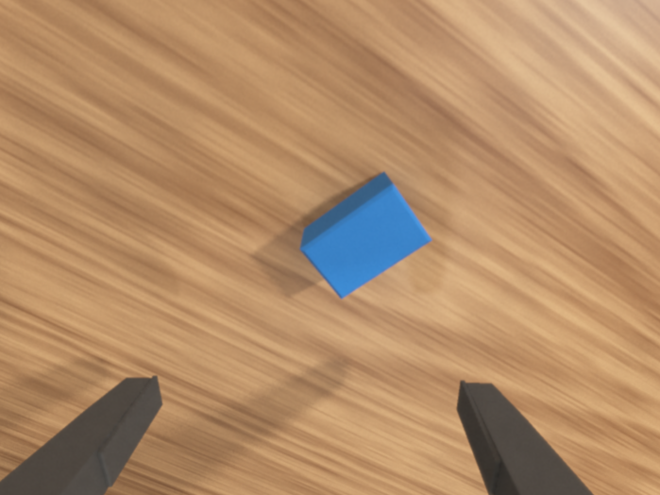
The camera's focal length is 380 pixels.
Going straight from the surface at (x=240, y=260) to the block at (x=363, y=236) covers 2.0 inches.
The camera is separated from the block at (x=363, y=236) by 4.3 inches.
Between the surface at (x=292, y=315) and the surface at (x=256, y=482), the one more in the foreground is the surface at (x=292, y=315).
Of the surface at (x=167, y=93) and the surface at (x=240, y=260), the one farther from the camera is the surface at (x=240, y=260).
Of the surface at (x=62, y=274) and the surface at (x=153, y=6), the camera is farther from the surface at (x=62, y=274).
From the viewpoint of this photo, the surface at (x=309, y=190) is 5.0 inches away.
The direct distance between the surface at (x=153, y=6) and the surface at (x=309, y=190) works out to 2.7 inches.
